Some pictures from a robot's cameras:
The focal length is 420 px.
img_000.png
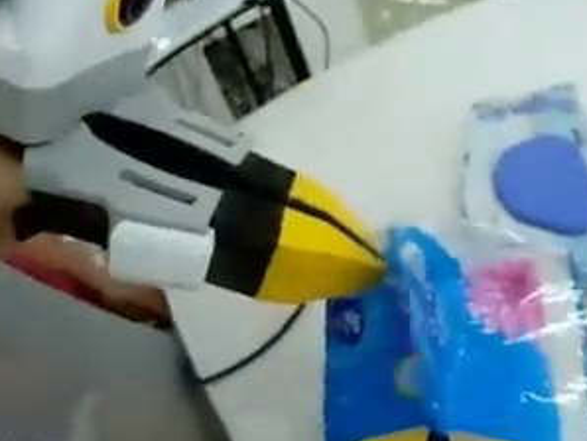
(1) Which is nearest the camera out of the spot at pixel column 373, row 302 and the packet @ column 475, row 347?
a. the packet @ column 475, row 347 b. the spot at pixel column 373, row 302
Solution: a
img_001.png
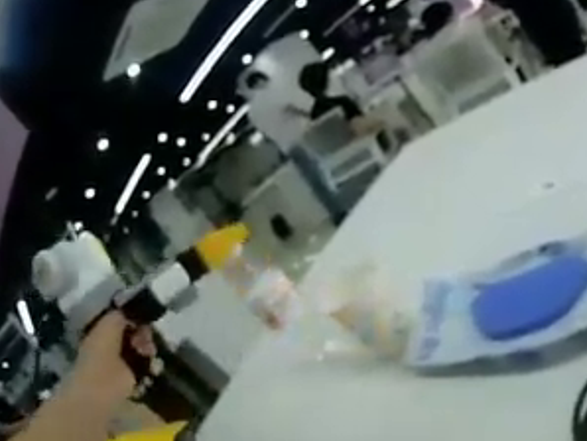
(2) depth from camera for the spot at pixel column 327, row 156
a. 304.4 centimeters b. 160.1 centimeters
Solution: a
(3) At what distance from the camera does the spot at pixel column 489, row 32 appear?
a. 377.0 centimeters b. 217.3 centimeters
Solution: b
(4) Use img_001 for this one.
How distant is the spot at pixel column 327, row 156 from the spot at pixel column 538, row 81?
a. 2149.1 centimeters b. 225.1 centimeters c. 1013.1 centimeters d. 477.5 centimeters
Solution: b
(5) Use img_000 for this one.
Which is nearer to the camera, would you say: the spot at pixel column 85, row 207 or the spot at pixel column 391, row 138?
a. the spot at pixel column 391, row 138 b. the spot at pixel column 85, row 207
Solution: b
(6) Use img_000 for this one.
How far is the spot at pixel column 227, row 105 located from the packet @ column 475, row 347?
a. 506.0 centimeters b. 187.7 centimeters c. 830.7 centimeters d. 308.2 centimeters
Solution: b
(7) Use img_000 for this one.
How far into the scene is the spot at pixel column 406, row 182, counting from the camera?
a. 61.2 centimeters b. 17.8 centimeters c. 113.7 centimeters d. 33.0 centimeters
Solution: d
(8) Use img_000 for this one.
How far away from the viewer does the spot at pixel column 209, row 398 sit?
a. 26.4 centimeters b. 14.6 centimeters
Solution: a
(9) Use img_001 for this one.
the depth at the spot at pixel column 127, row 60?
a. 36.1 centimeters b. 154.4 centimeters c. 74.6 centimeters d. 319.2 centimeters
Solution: d
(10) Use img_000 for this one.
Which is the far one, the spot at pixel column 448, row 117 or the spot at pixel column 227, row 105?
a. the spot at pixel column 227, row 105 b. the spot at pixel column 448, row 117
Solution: a
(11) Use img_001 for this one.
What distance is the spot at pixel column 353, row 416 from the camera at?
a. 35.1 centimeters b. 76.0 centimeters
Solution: a
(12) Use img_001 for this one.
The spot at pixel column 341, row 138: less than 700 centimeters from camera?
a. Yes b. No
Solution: a
